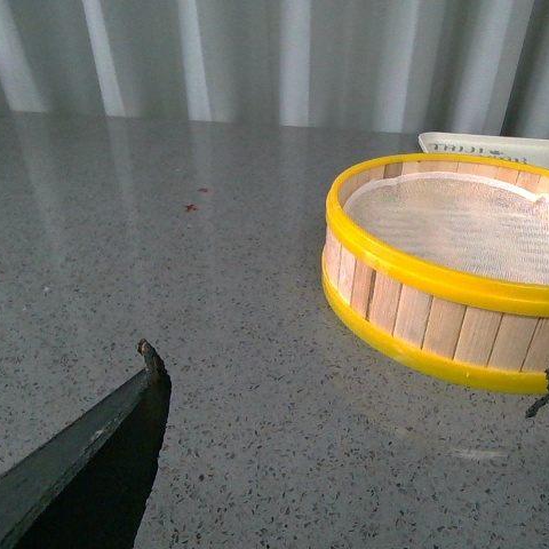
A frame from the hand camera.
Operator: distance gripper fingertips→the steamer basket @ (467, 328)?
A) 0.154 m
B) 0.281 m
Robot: A
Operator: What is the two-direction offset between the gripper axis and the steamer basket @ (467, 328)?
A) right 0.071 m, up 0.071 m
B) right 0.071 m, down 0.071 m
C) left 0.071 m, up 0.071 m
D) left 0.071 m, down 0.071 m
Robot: B
